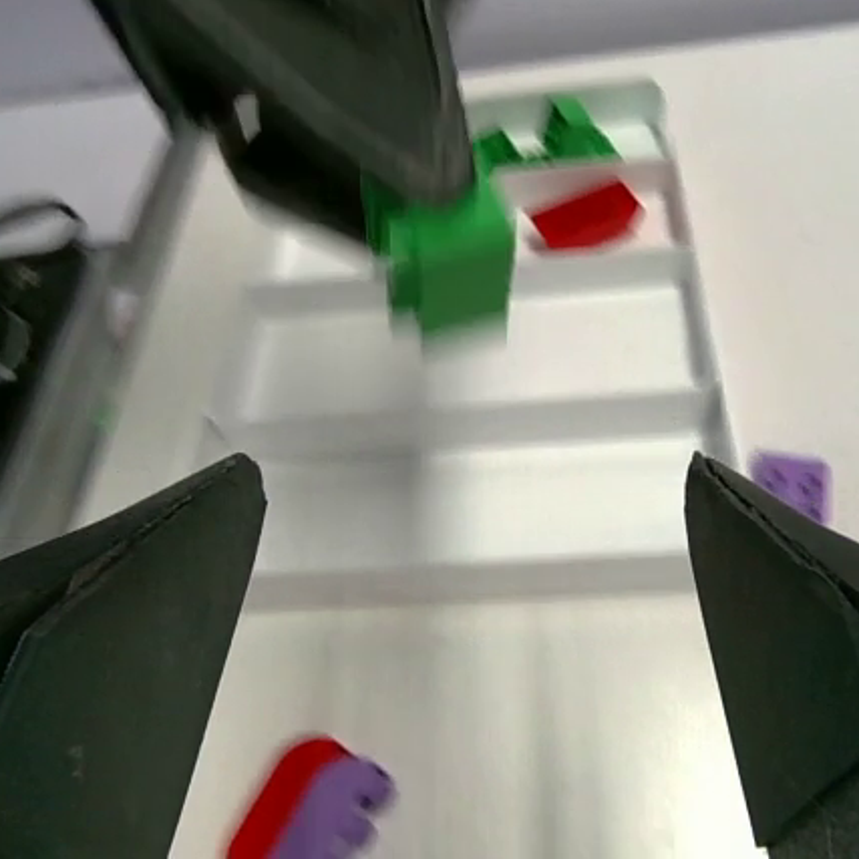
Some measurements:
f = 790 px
If y grows downward from the top of the photo, does the red lego at 596,216 have a smaller y than the purple lego at 797,477?
Options: no | yes

yes

If the red lego at 596,216 were slid straight up to the top edge of the photo, would it still be in the left half?
Options: yes | no

no

Suppose the purple lego at 797,477 was the goal and the gripper had been traveling to the left as the camera sees it. Has it overshot or stopped short?
Options: stopped short | overshot

overshot

Reading the image from its top edge downward, does the red lego at 596,216 come after the purple lego at 797,477?
Options: no | yes

no

To bring the red lego at 596,216 toward the purple lego at 797,477, should the gripper drag it leftward in the image?
Options: no | yes

no

